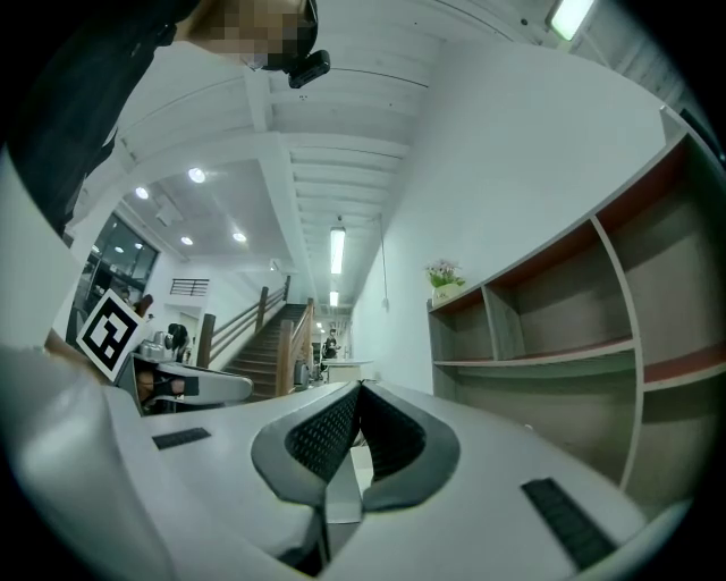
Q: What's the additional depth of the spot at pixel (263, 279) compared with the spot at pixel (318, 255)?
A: About 0.75 metres.
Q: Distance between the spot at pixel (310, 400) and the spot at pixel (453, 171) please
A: About 1.08 metres.
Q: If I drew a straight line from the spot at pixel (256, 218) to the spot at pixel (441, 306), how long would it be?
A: About 2.86 metres.
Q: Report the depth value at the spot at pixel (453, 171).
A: About 0.73 metres.
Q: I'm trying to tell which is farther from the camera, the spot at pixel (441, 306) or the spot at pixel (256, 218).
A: The spot at pixel (256, 218).
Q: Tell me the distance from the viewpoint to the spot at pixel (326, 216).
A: About 2.35 metres.
